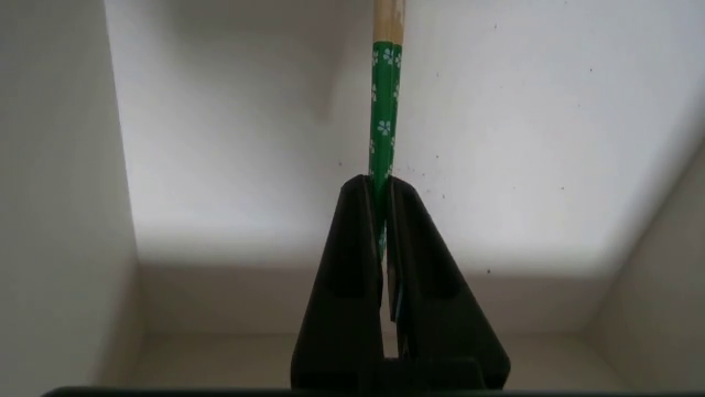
Q1. In terms of depth, which comes first from the camera: the surface at (425, 66) or the surface at (241, 235)?
A1. The surface at (425, 66)

Q2. In terms of depth, which comes first from the camera: the surface at (671, 361) or the surface at (419, 70)?
A2. The surface at (419, 70)

Q3. What's the z-distance of the surface at (120, 38) from the camera?
A3. About 15.4 centimeters

Q4. Along the viewing direction, how far away is the surface at (337, 107)?
A4. About 17.8 centimeters

